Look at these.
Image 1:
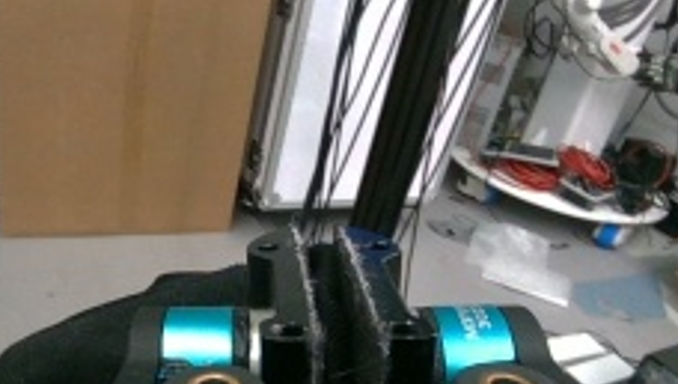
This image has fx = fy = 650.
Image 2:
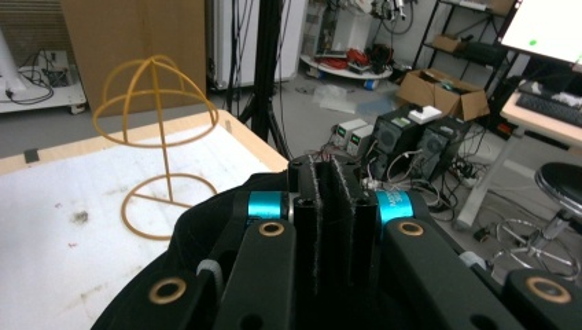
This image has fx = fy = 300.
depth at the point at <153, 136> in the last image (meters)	0.69
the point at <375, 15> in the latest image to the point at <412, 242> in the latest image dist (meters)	3.04
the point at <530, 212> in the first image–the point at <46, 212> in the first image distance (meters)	2.03
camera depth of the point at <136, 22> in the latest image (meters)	1.70
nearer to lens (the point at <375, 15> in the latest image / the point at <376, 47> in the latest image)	point at <375, 15> in the latest image
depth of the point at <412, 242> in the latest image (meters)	0.06
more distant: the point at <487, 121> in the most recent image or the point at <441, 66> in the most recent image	point at <441, 66> in the most recent image
